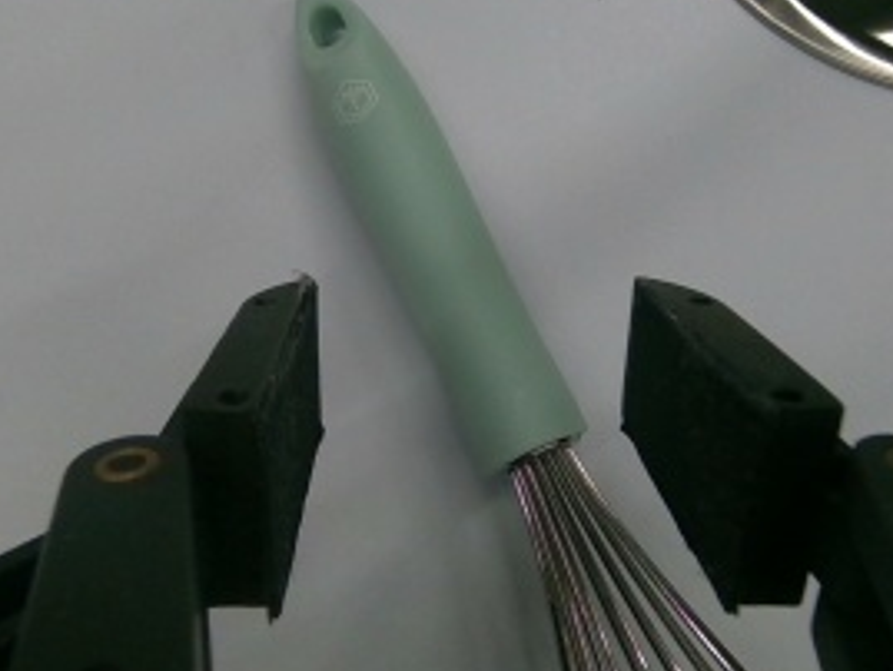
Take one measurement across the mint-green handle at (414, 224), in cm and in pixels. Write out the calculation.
Real size: about 2.2 cm
Edge pixels: (377, 243), (469, 198)
Apparent size = sqrt((469 - 377)^2 + (243 - 198)^2) = 102 px
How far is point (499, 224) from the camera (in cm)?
17.3
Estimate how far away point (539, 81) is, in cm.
18.4
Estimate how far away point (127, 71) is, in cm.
18.4
